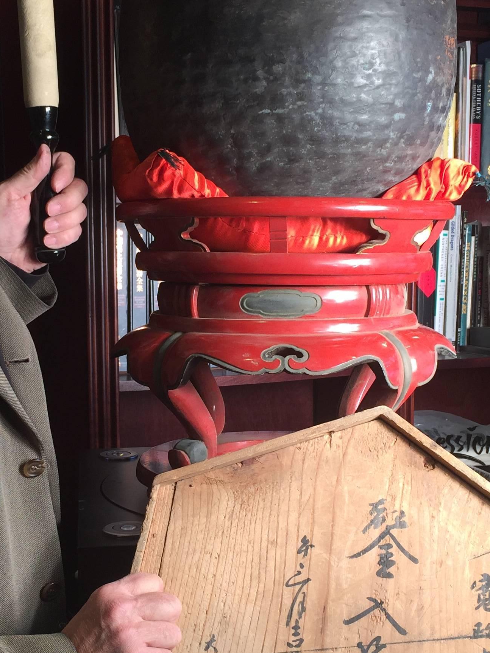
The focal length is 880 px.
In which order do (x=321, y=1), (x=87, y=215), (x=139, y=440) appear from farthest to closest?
(x=139, y=440), (x=87, y=215), (x=321, y=1)

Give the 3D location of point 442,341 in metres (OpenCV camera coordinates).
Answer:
(0.24, 0.02, 1.10)

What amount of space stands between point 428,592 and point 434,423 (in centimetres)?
141

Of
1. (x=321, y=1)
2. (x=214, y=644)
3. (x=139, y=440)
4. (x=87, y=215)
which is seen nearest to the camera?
(x=214, y=644)

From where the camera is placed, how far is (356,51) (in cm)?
90

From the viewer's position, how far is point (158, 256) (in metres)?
1.01

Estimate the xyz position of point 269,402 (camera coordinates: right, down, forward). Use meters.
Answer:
(0.06, 0.19, 2.16)

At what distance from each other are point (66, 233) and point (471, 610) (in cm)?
72

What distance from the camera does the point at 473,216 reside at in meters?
2.30

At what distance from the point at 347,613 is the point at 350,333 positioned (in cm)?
32

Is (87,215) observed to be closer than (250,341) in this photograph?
No

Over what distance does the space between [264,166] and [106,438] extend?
0.89 m

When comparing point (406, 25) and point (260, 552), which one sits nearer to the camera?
point (260, 552)

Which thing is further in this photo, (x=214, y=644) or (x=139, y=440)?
(x=139, y=440)

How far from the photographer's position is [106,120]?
162cm

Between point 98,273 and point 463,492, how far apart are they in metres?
1.01

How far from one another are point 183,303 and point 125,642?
413 mm

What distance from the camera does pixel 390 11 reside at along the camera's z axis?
35.6 inches

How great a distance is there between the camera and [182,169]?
0.94 metres

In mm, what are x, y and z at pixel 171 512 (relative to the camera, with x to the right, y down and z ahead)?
(-63, 158, 746)

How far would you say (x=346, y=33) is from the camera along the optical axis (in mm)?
890

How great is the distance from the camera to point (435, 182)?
1.01 metres

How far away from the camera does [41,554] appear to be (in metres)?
0.90
